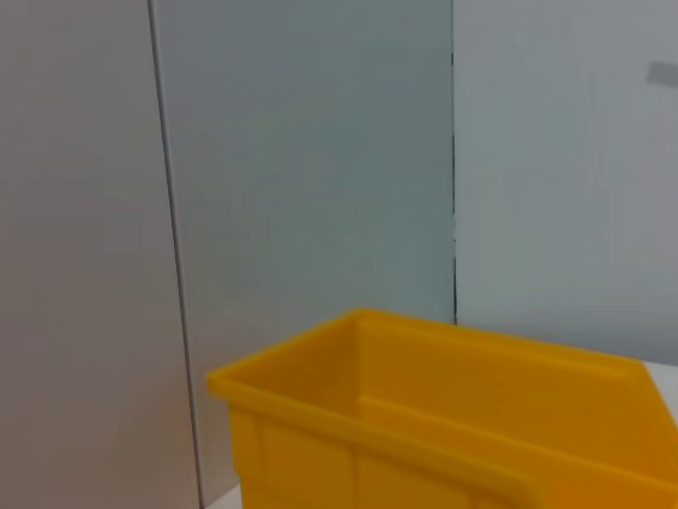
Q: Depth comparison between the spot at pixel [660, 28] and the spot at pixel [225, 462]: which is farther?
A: The spot at pixel [660, 28].
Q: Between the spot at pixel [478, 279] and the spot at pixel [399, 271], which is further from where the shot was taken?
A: The spot at pixel [478, 279].
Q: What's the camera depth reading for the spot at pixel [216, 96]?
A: About 18.2 in.
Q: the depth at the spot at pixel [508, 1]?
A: About 28.5 in.
